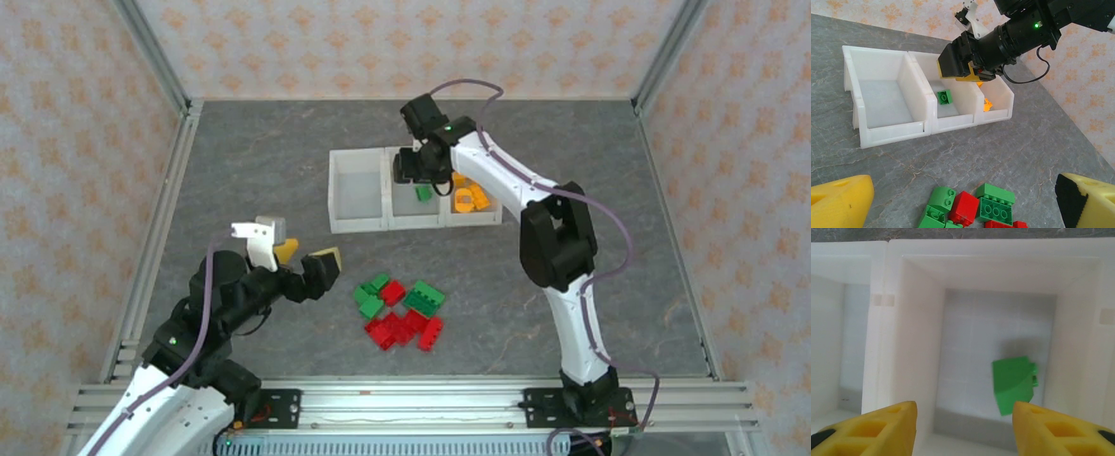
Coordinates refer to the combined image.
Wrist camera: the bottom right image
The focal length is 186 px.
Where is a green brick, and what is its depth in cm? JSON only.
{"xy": [1014, 384], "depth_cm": 13.8}
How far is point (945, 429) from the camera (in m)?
0.184
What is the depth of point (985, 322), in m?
0.171
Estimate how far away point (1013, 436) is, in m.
0.170
